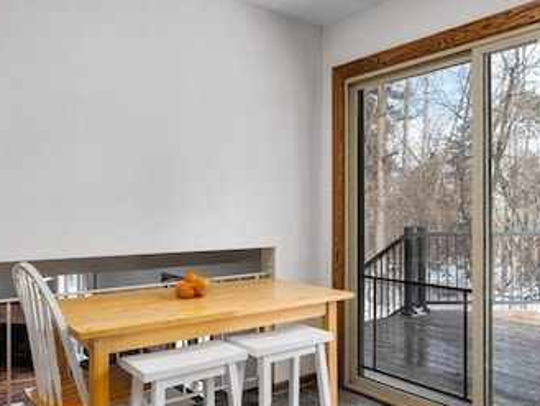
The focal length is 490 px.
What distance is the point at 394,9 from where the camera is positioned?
3200 mm

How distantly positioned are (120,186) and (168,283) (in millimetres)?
707

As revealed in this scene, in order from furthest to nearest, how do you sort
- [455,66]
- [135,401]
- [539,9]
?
[455,66], [539,9], [135,401]

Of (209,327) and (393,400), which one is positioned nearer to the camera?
(209,327)

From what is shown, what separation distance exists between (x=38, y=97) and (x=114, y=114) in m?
0.39

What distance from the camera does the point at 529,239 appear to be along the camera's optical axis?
101 inches

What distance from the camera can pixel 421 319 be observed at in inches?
125

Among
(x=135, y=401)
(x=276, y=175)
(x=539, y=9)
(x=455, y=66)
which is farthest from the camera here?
(x=276, y=175)

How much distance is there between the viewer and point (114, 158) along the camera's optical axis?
9.04ft

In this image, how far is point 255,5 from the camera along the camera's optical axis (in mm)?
3369

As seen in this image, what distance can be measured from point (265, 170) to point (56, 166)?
1372 millimetres

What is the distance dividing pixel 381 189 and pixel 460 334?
1069mm

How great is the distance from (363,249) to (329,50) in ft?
4.88

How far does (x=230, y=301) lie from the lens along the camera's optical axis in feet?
7.96

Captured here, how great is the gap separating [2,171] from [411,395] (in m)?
2.67

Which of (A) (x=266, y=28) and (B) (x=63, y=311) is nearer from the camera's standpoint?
(B) (x=63, y=311)

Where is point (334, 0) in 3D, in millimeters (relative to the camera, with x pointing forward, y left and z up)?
(3269, -418, 1317)

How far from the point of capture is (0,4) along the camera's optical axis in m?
2.41

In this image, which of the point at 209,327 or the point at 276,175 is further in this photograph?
the point at 276,175

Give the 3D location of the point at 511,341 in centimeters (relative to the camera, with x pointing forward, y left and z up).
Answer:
(265, -131, -75)

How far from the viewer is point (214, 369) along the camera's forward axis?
6.62 feet

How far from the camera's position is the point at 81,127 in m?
2.65

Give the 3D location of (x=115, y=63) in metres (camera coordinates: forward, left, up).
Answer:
(2.77, 0.86, 0.77)
